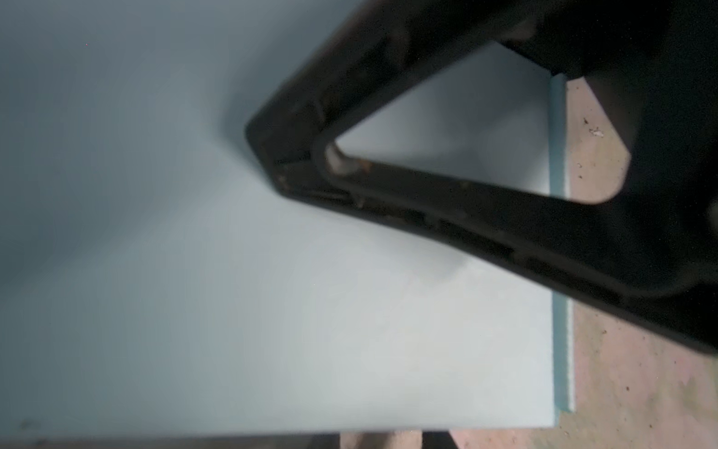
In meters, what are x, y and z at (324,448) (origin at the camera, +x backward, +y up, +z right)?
(-0.076, -0.053, -0.008)

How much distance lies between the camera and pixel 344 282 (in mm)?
70

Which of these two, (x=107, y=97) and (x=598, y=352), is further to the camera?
(x=598, y=352)

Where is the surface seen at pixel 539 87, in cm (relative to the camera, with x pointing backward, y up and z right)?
(-10.1, 4.2, 6.0)

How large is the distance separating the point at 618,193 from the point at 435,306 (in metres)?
0.042

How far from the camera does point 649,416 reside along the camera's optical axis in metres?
0.144

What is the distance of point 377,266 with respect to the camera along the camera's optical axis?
0.238ft

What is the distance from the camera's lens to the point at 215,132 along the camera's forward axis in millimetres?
69

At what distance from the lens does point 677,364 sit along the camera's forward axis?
0.523 ft

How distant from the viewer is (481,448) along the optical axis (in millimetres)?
110

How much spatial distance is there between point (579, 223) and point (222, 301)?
0.220ft

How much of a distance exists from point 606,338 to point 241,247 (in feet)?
0.579

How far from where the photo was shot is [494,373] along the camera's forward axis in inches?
2.93

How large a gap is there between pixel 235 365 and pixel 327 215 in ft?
0.111

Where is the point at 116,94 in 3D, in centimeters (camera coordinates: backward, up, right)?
(-6.6, 2.4, -4.7)

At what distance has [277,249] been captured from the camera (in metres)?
0.068

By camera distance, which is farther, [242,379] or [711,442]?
[711,442]

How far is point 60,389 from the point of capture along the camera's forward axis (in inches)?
2.06

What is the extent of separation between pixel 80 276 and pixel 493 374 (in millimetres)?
89

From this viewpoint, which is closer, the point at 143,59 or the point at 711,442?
the point at 143,59
